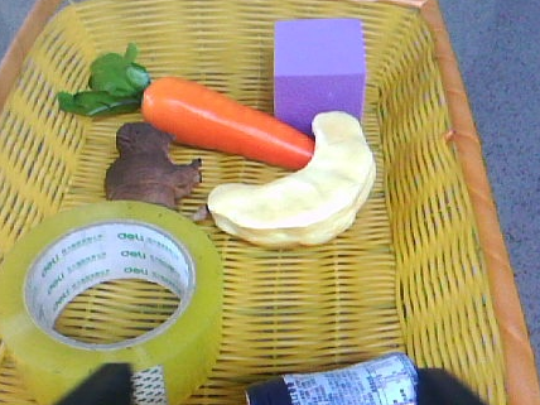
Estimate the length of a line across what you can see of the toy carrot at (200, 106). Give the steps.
True span ≈ 15.4 cm
Edge pixels: (91, 75), (307, 137)
Apparent span = √((307 - 91)² + (137 - 75)²) = 225 px
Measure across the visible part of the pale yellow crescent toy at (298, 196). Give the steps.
True span ≈ 9.5 cm
Edge pixels: (240, 237), (368, 147)
Apparent span = √((368 - 240)² + (237 - 147)²) = 156 px
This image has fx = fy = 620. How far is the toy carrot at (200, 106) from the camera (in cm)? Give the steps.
Distance from the camera = focal length × true span / apparent span = 620 × 15.4 / 225 = 42.4 cm
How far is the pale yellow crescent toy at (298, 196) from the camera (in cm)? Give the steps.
Distance from the camera = focal length × true span / apparent span = 620 × 9.5 / 156 = 37.8 cm
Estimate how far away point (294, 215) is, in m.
0.357
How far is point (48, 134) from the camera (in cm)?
39.5
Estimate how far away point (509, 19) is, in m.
0.562
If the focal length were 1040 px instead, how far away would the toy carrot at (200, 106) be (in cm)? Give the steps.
Distance from the camera = focal length × true span / apparent span = 1040 × 15.4 / 225 = 71.2 cm
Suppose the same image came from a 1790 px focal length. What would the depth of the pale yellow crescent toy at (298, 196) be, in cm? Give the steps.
Distance from the camera = focal length × true span / apparent span = 1790 × 9.5 / 156 = 109.0 cm
